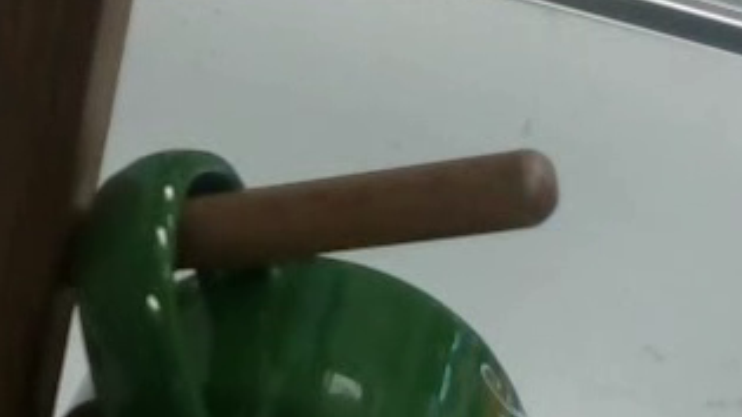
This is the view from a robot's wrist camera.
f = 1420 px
green mug position in the image	(x=373, y=394)
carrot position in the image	not found
